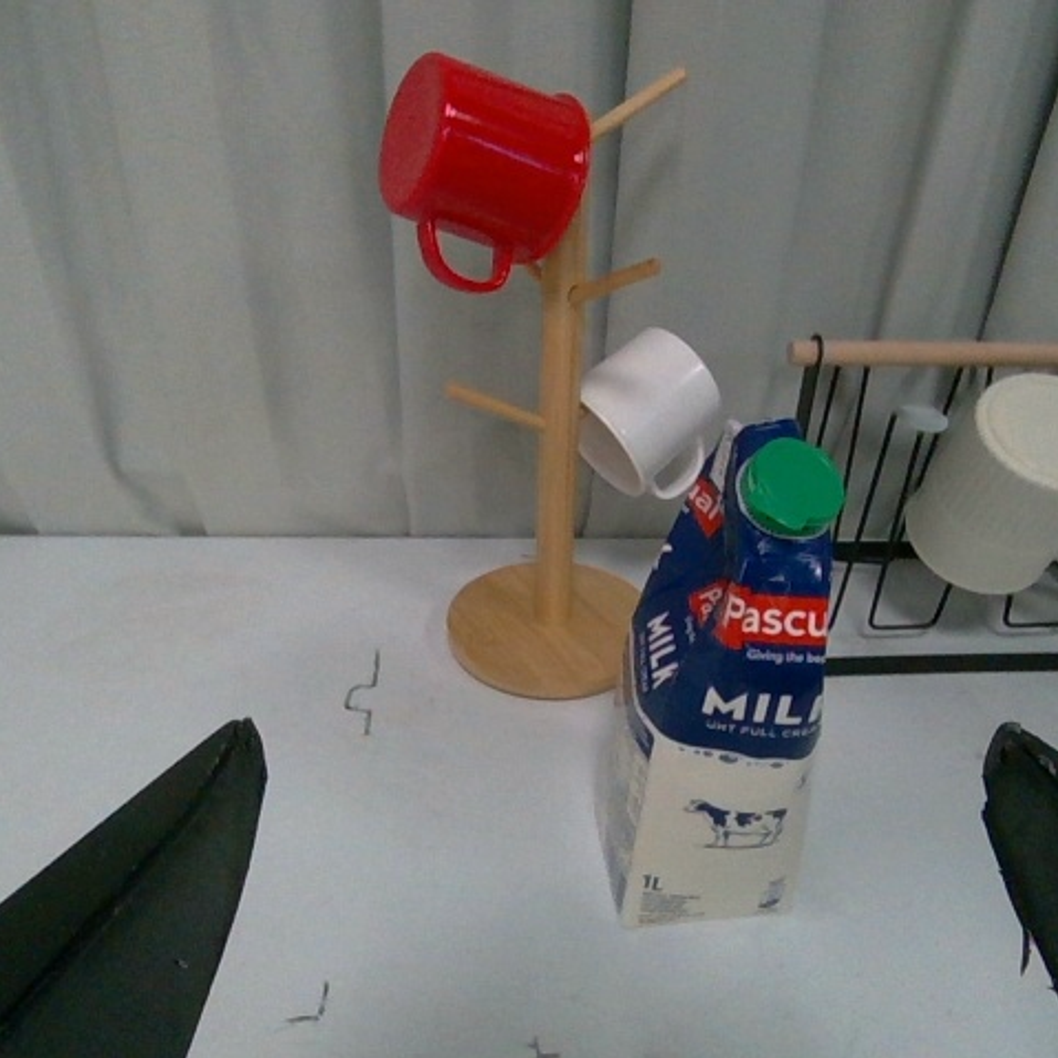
* **the red mug grip opening:** 8.6 centimetres.
* **farther of the cup @ 652,396 and the red mug:** The cup.
